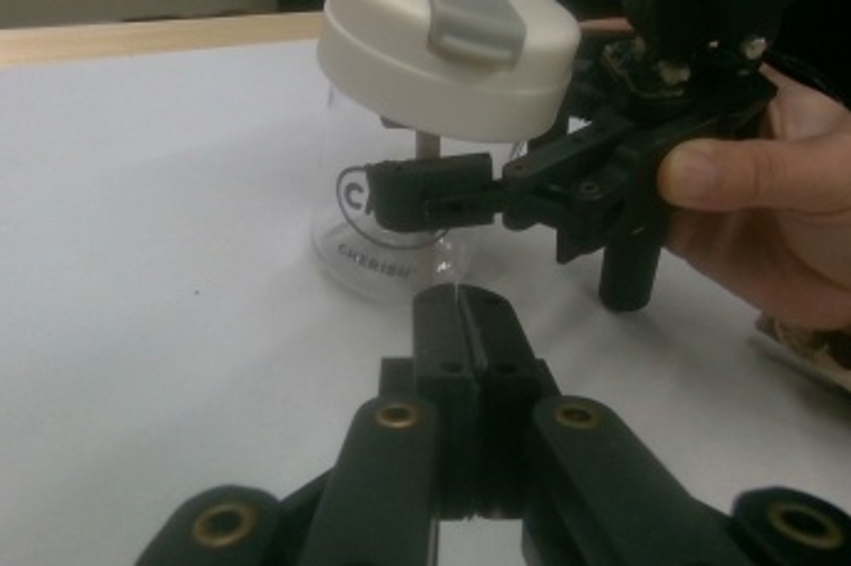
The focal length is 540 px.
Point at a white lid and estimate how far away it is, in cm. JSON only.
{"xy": [466, 90], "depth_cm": 14.6}
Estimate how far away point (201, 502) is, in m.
0.06
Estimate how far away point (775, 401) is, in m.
0.24
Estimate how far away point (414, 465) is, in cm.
6.3
